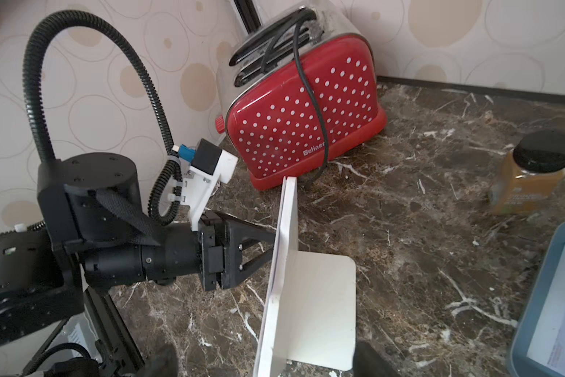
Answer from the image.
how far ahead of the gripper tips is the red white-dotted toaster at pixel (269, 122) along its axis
approximately 0.34 meters

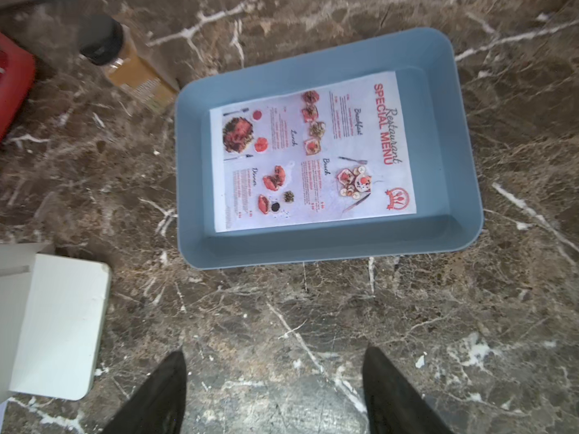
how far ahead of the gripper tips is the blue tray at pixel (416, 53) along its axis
approximately 0.24 meters

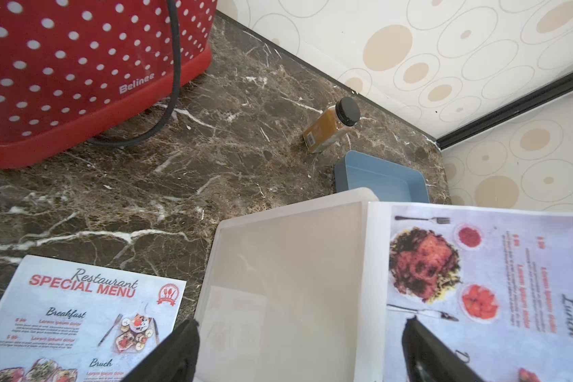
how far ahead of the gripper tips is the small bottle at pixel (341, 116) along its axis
approximately 0.31 meters

